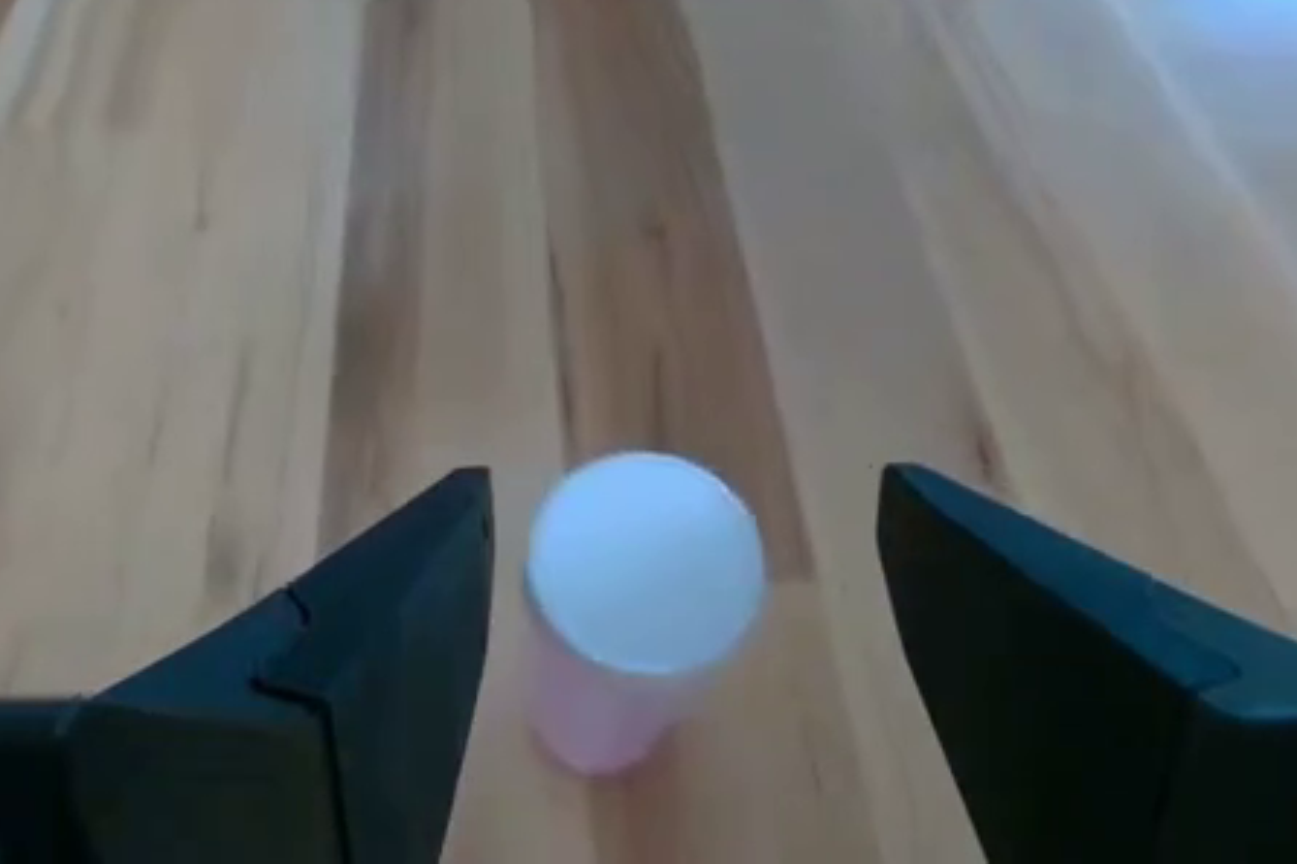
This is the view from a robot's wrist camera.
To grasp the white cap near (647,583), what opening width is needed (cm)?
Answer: About 2.6cm.
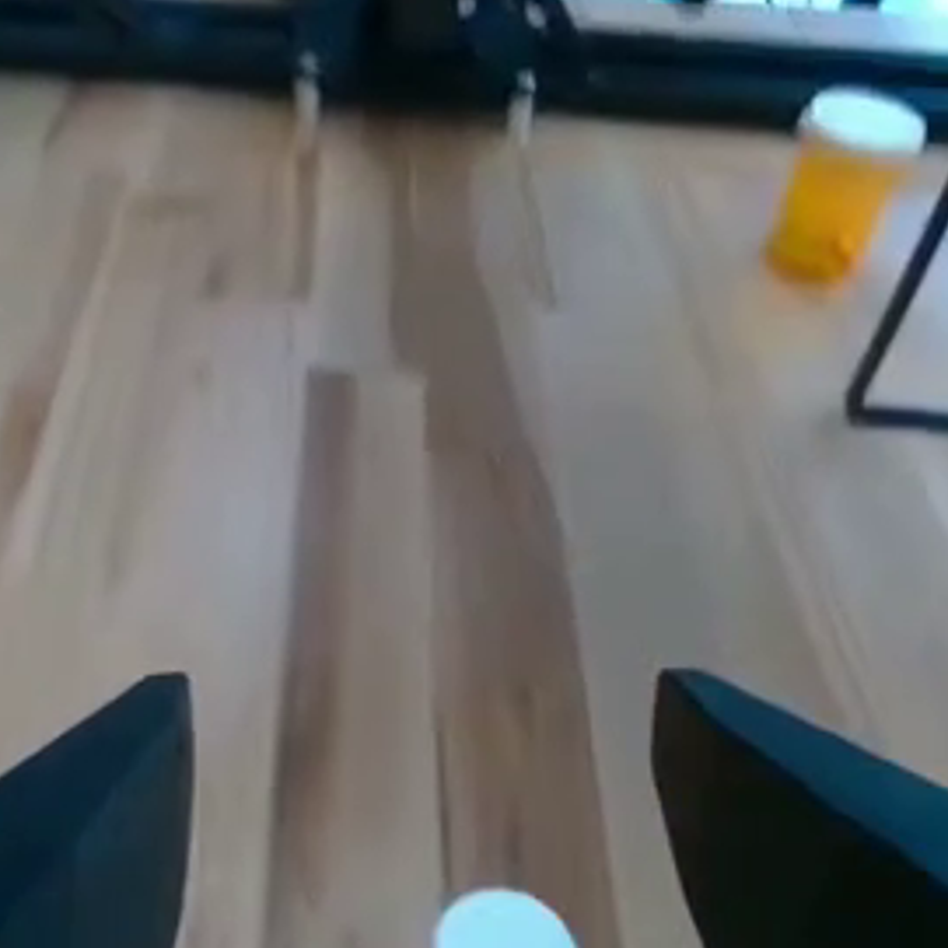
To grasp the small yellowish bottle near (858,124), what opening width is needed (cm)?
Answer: About 3.9cm.
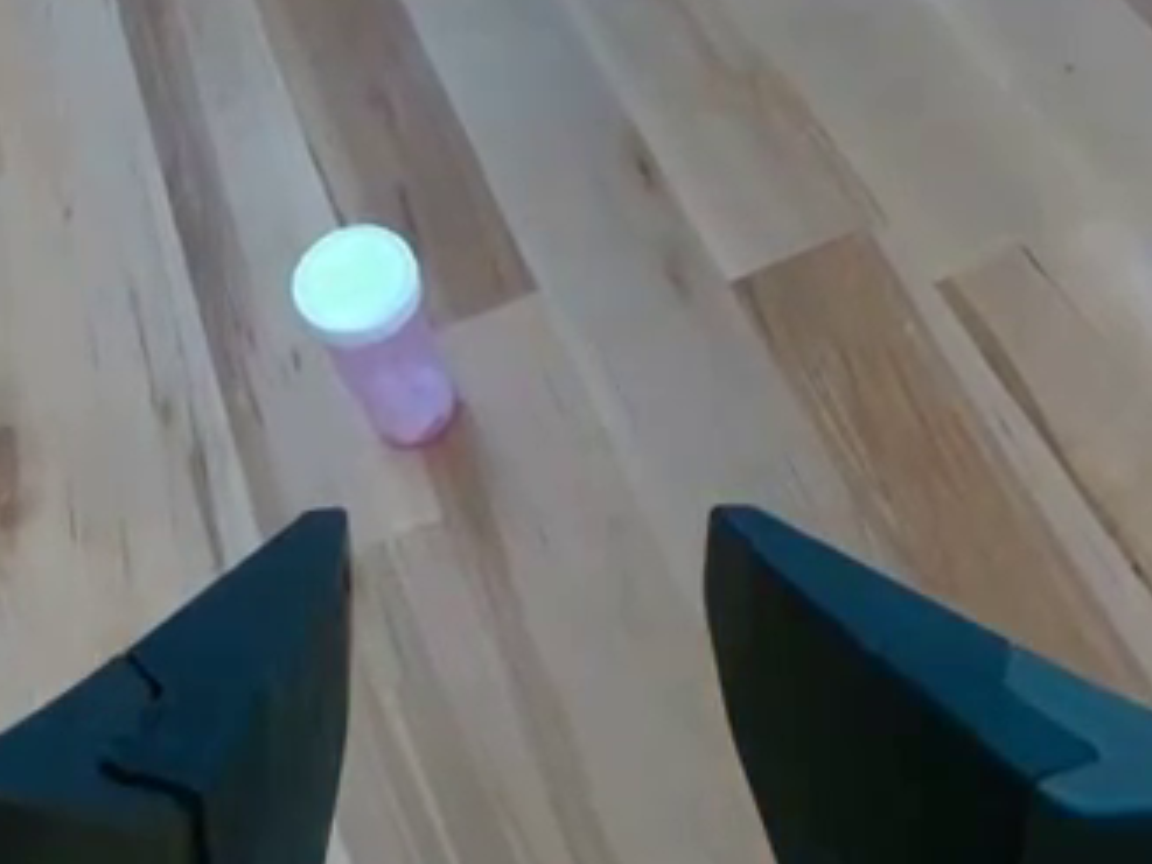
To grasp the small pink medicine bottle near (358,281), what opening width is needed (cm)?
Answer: About 2.2cm.
